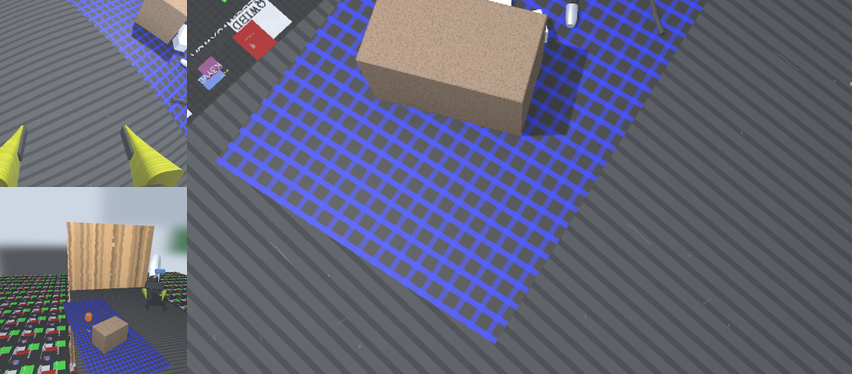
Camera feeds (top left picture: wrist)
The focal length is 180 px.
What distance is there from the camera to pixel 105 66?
311mm

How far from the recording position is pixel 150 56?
0.335m

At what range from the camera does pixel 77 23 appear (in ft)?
1.103

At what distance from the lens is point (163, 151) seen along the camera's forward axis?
0.908 feet

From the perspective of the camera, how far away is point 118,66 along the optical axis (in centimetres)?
31.6

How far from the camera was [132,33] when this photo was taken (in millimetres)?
349

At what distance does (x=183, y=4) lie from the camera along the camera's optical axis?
11.36 inches

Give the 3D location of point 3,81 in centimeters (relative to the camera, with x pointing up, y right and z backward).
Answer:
(2.2, -14.5, -27.3)

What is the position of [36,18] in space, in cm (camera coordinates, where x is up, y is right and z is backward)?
(14.9, -10.6, -32.8)

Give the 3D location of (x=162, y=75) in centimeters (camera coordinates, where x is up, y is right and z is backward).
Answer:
(3.4, 12.9, -32.5)

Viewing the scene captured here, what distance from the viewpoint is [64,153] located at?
25.1cm

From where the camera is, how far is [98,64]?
0.310m
